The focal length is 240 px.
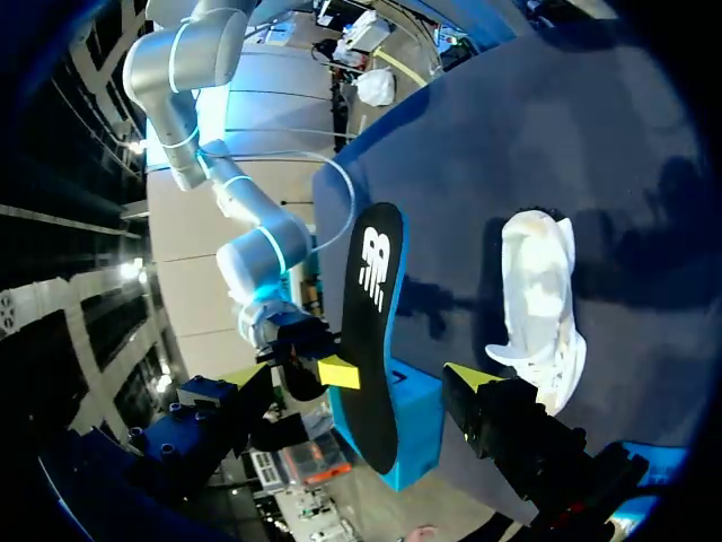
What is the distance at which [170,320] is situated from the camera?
1.72 meters

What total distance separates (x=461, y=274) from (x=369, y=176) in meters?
0.37

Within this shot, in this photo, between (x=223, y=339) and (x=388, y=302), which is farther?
(x=223, y=339)

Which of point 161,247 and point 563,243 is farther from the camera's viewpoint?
point 161,247

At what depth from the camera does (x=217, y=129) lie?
4.205 feet

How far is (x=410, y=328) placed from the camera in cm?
55.1

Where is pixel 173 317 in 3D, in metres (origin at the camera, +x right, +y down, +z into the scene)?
(-1.751, 0.388, 1.725)

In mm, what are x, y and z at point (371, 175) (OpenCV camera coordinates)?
(34, -270, 598)

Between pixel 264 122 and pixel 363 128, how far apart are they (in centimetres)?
92.9

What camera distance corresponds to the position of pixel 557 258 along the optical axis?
0.19 m

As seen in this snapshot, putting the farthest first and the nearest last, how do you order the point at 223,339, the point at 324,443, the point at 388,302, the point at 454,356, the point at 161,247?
the point at 324,443 > the point at 223,339 > the point at 161,247 > the point at 454,356 > the point at 388,302

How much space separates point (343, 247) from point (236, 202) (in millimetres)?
412

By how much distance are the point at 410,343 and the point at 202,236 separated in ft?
6.39

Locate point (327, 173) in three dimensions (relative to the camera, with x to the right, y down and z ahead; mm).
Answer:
(-117, -386, 829)

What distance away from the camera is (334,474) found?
2236 mm

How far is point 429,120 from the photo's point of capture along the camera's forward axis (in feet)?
1.31

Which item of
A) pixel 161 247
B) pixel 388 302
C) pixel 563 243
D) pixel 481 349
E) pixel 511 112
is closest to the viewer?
pixel 388 302

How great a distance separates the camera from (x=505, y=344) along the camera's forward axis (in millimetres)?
331

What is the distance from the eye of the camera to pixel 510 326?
22.3 centimetres

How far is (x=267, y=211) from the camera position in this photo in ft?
1.43

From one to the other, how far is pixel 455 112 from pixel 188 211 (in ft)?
6.79

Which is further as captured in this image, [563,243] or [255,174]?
[255,174]

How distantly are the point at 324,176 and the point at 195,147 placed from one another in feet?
1.70
